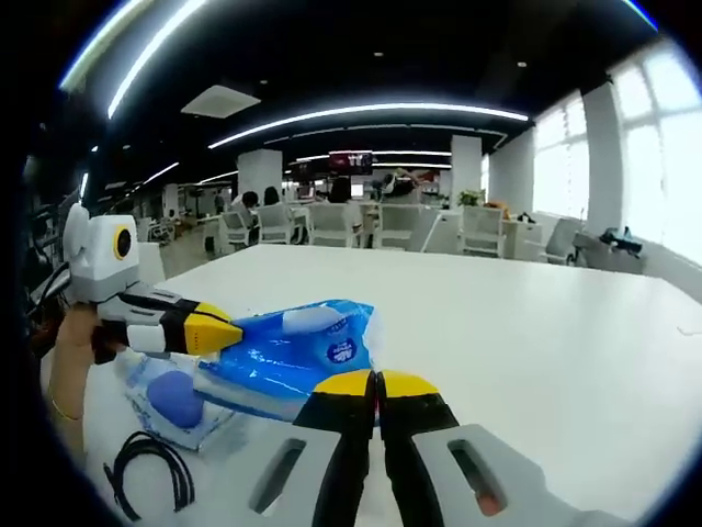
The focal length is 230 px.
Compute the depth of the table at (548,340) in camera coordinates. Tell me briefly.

Maybe 0.32 m.

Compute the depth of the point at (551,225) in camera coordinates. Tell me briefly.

Maybe 2.73 m.

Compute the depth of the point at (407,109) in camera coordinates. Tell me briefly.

Maybe 3.94 m.

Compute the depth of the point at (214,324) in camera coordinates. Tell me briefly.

Maybe 0.14 m.

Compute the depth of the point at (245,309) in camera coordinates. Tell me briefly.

Maybe 0.44 m.

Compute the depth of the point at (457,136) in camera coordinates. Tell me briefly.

Maybe 4.95 m.

